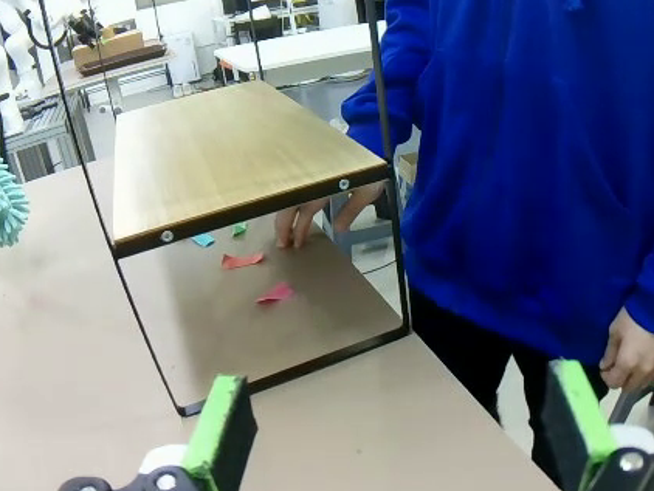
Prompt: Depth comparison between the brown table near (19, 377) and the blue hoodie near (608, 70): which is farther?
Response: brown table

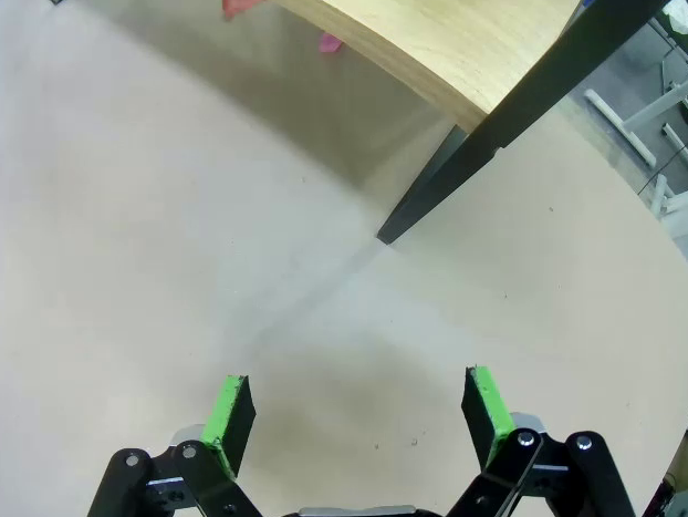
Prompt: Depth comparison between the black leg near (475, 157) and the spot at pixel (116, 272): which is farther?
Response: spot at pixel (116, 272)

